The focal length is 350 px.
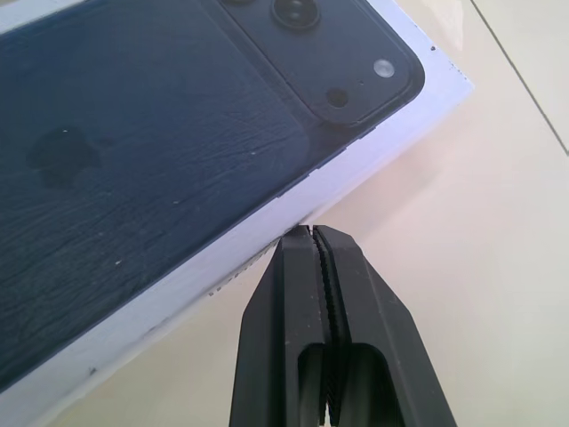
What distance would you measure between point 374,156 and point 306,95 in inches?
1.03

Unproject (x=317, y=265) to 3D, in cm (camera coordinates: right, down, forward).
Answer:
(0.9, 1.2, 8.0)

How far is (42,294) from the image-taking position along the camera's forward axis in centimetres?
7.7

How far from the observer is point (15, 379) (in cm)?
7.4

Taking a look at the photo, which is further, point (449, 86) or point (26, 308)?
point (449, 86)

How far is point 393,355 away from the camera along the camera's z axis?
0.189ft

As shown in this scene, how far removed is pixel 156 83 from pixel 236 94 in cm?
2.2

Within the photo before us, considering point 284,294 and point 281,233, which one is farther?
point 281,233

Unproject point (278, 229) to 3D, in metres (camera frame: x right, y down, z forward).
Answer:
(0.000, 0.004, 0.091)

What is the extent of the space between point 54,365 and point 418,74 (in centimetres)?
12.4

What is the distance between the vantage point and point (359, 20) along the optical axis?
109 millimetres

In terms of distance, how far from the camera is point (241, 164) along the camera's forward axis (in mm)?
92

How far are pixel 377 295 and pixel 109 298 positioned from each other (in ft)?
0.193

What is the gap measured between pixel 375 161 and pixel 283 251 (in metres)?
0.040

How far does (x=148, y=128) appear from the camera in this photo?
0.297ft

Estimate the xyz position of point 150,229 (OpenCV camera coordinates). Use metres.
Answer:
(-0.031, 0.004, 0.084)

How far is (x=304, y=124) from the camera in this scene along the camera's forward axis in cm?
9.8

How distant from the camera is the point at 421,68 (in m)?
0.109

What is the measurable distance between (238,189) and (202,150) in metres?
0.014

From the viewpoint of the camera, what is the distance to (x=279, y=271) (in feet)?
0.249
